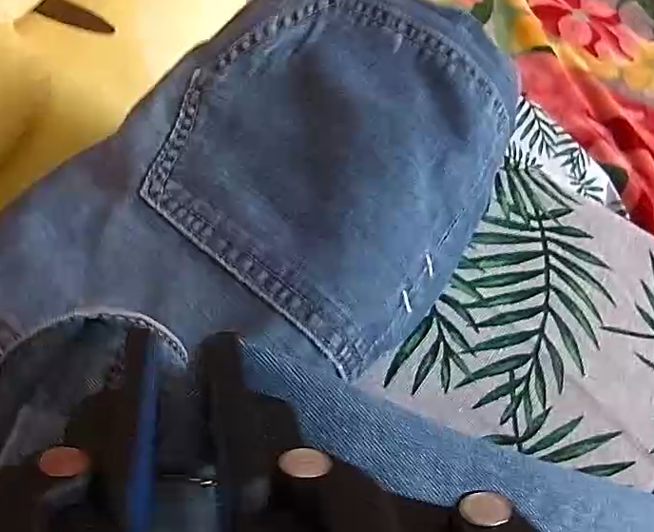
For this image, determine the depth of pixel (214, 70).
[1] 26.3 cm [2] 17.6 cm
1
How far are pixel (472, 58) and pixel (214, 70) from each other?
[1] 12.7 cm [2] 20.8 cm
1
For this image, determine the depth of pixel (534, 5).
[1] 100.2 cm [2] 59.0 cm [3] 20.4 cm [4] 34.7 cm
1
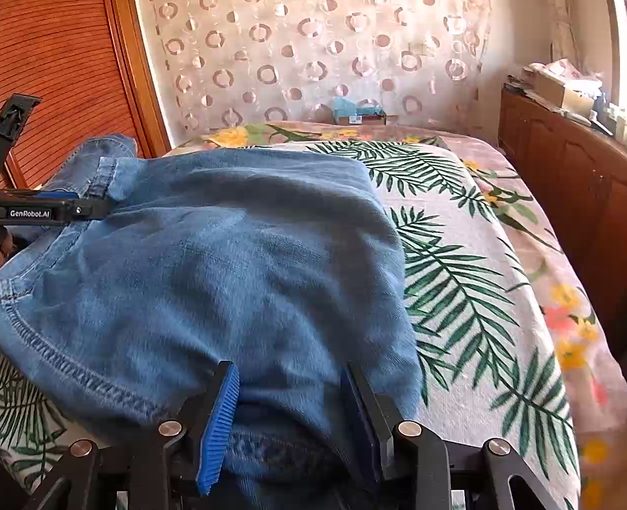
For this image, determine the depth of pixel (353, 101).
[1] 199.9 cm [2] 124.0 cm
1
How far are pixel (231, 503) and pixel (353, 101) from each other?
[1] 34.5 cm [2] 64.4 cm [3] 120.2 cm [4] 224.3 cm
4
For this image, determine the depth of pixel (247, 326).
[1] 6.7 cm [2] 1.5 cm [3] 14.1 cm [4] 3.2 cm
3
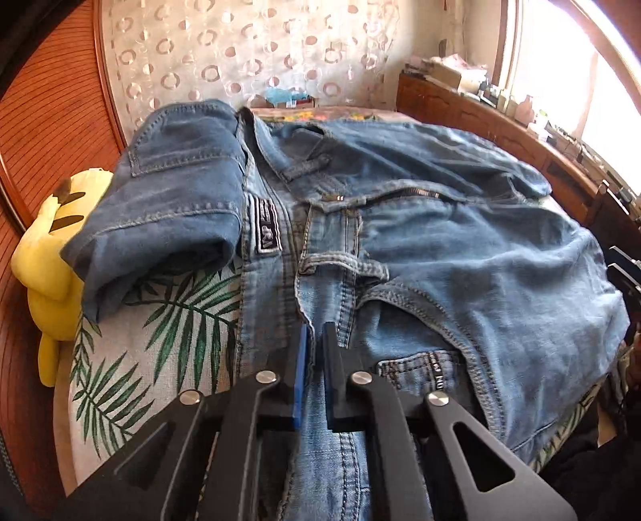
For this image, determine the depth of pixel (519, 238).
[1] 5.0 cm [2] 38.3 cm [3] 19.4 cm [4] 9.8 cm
3
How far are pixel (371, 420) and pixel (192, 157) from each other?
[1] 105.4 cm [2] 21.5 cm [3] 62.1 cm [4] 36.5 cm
2
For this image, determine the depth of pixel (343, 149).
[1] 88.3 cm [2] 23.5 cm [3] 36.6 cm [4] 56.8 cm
2
